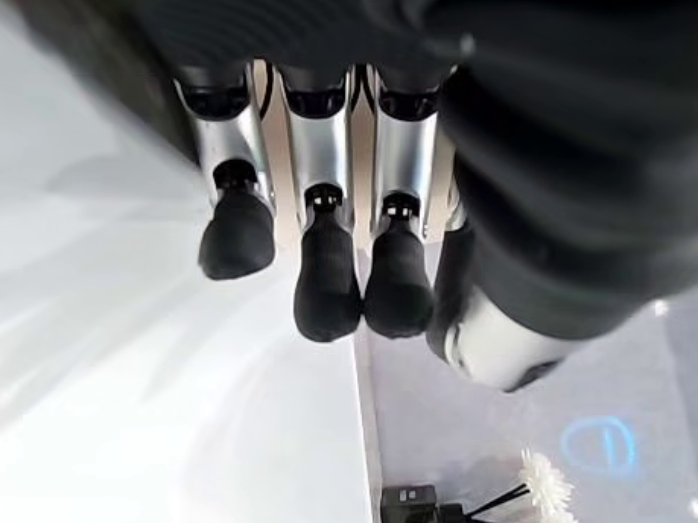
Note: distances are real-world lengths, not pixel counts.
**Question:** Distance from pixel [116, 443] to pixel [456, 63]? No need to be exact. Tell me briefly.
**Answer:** Around 24 cm, point to point.

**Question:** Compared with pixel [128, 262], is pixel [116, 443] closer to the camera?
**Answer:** no

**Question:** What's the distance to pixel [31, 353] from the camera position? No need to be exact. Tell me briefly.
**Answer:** About 18 cm from the camera.

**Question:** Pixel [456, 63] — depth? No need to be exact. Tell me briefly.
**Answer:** I'd say 6 cm.

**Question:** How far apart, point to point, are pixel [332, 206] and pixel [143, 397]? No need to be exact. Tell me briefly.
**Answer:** Approximately 16 cm.

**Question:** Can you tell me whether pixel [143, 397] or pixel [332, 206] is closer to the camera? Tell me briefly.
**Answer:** Pixel [332, 206], it seems.

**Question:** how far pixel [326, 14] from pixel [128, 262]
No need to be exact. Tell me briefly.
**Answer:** About 16 cm.

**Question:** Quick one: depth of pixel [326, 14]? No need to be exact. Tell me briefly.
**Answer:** 6 cm from the camera.

